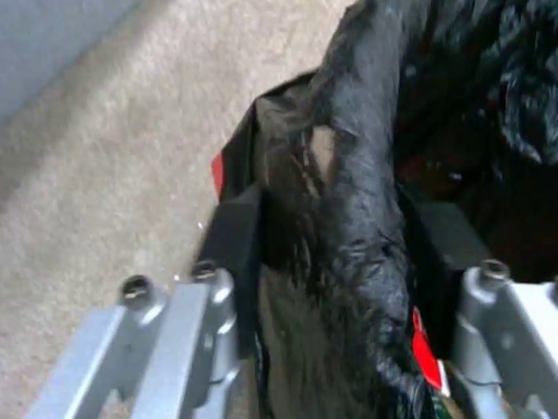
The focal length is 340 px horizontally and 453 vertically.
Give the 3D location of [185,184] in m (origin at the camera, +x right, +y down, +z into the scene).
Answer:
(-0.097, -0.020, 0.364)

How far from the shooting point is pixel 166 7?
0.406 m

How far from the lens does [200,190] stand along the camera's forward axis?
366mm

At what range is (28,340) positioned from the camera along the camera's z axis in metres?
0.299

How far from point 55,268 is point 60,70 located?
0.490 feet

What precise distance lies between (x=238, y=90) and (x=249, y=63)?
34mm

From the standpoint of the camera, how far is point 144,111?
1.216 feet

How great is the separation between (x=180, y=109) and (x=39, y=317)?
19.6 cm

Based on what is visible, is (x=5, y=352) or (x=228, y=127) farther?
(x=228, y=127)

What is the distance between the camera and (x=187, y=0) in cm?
41.6

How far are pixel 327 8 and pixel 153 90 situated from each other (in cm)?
25.4

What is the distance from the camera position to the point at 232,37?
1.377 feet

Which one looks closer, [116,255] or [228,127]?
[116,255]

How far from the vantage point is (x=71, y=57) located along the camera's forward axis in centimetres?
35.2

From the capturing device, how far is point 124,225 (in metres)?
0.339

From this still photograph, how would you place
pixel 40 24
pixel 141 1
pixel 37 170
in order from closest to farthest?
pixel 40 24, pixel 37 170, pixel 141 1

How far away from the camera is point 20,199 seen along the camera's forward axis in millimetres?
322

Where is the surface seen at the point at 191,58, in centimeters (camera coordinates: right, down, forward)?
(-10.1, -13.2, 40.0)

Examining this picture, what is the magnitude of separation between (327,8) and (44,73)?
342 mm

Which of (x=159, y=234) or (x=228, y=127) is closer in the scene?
(x=159, y=234)

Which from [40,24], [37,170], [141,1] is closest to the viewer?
[40,24]

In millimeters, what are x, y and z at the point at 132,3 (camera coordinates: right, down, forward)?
(-163, -172, 385)

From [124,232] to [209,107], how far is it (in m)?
0.136
